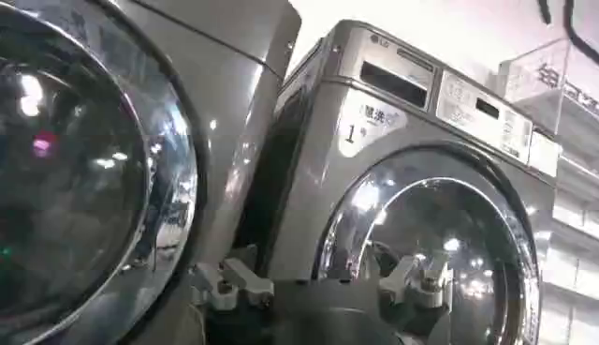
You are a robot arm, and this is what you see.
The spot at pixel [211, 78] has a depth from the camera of 19.7 in.
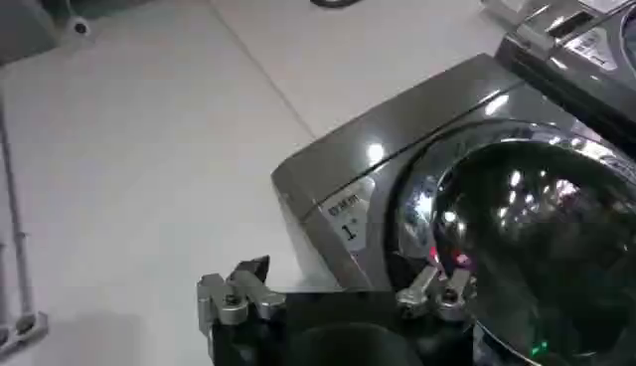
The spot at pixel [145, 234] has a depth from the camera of 62.8 in.
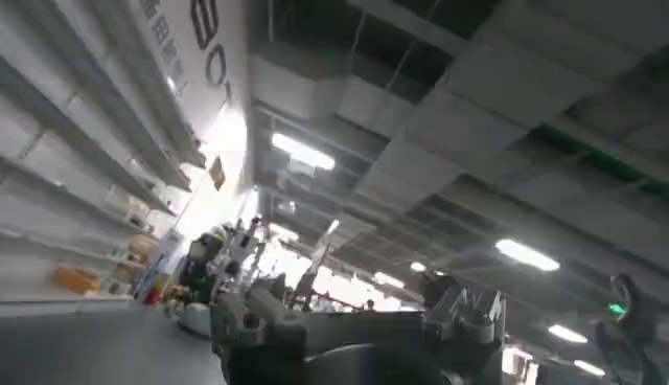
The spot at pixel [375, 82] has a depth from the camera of 191.7 in.
